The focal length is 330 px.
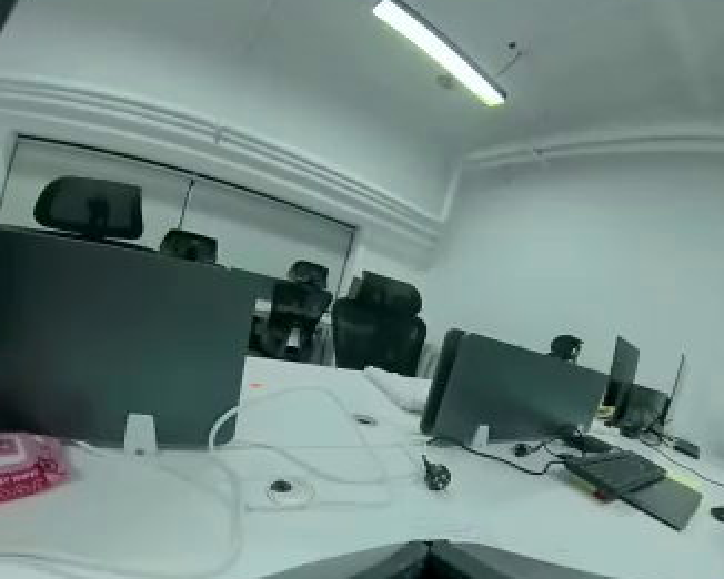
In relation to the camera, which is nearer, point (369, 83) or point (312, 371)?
point (312, 371)

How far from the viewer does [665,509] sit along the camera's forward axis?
422mm

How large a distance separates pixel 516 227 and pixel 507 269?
458 millimetres

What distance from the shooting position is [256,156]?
9.592 ft

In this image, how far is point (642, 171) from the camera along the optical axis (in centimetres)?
224.9

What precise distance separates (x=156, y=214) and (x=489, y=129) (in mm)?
3492

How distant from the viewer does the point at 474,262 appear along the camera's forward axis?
140.98 inches

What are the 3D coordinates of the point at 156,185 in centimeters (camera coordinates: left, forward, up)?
(191.1, 308.1, 103.4)

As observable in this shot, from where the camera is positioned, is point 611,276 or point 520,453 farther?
point 611,276

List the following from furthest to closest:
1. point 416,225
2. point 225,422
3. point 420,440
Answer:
point 416,225
point 420,440
point 225,422

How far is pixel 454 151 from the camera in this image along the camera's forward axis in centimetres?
397.4

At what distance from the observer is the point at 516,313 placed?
2.914 m

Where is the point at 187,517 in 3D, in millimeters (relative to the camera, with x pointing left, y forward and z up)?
(196, 289, -225)

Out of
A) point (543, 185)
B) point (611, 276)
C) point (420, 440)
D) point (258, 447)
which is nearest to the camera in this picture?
point (258, 447)

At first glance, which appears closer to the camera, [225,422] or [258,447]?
[225,422]

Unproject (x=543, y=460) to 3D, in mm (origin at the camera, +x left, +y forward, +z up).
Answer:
(-439, 664, -405)

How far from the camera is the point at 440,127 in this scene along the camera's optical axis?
3.838 m

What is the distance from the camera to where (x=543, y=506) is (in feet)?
1.432

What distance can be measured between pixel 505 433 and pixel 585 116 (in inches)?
134.54

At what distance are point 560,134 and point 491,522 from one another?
3270 mm

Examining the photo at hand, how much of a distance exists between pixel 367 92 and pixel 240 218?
179.1 cm

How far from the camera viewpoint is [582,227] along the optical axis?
2591 millimetres

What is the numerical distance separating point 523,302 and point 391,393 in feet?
7.811
